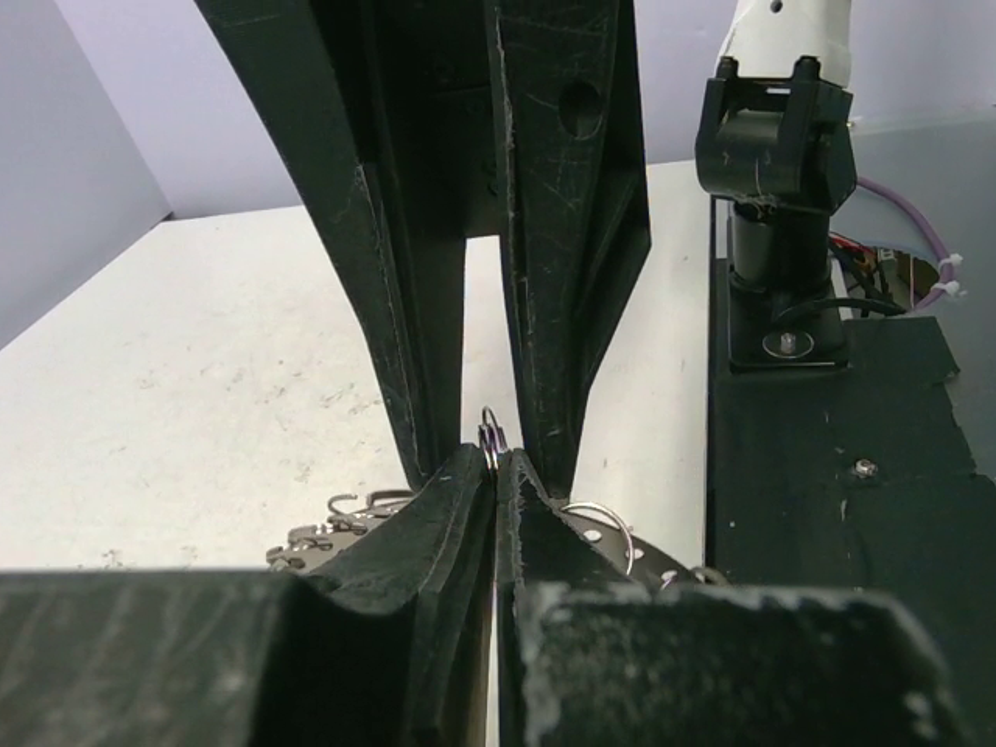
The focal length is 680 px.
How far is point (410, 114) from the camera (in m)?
0.143
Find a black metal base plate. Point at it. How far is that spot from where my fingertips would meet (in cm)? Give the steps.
Where the fingertips would meet: pixel (494, 458), depth ≈ 14.9 cm
Black metal base plate: pixel (903, 533), depth ≈ 31.5 cm
Ahead = object depth - fingertip depth = 31.5 - 14.9 = 16.6 cm
Right of the fingertips ≈ 18.7 cm
Down from the fingertips ≈ 5.4 cm
Straight-line distance = √(ahead² + right² + down²) = √(16.6² + 18.7² + 5.4²) = 25.6 cm
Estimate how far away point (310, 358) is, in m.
0.546
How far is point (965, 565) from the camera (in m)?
0.297
